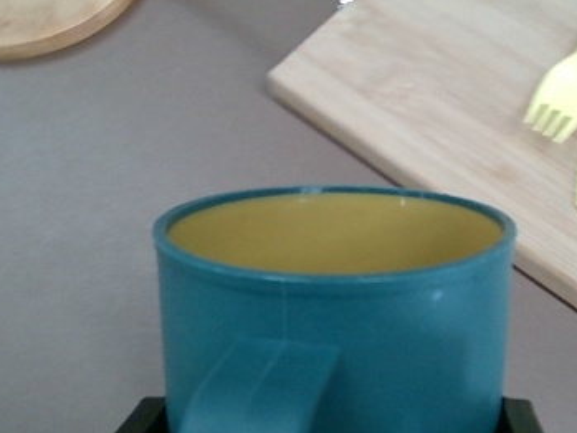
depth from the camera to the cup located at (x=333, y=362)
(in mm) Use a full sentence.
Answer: From where the picture was taken, the cup located at (x=333, y=362) is about 107 mm away.
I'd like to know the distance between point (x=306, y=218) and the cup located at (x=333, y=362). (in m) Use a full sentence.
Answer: As the crow flies, point (x=306, y=218) to the cup located at (x=333, y=362) is 0.06 m.
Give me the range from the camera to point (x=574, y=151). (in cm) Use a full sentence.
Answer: From where the picture was taken, point (x=574, y=151) is about 28 cm away.
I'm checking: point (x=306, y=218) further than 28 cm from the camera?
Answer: no
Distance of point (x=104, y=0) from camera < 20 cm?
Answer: no
